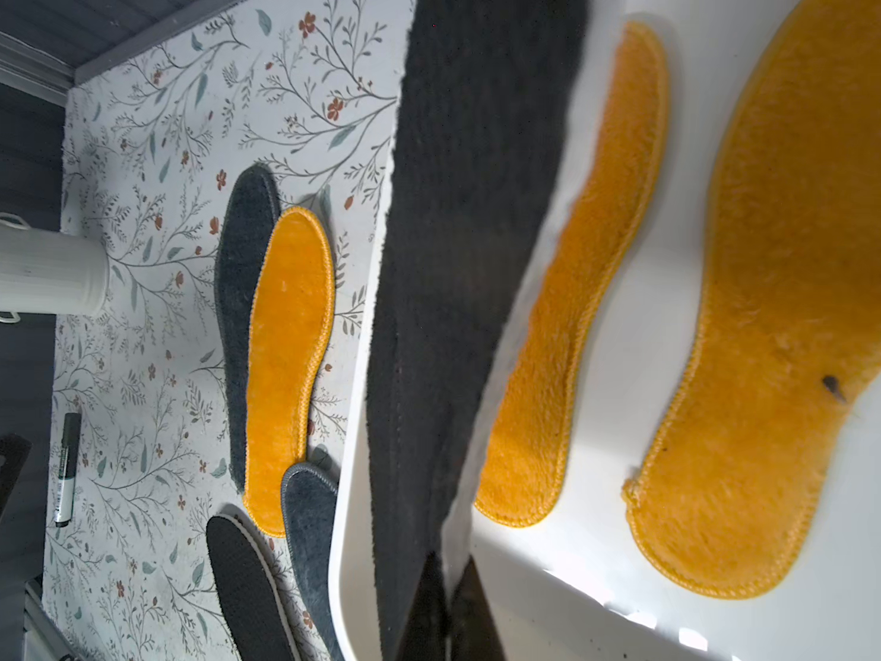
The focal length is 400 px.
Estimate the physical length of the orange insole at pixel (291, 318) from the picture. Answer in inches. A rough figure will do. 9 in
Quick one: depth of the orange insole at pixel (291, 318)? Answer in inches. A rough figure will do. 12 in
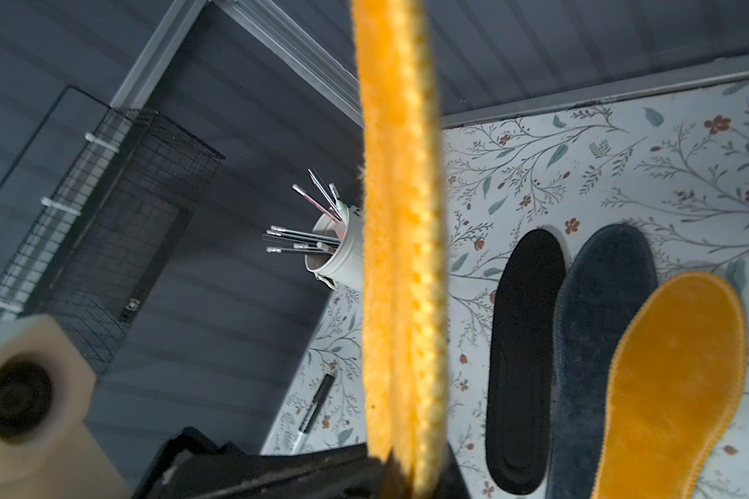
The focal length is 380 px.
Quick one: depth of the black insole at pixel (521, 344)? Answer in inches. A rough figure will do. 15 in
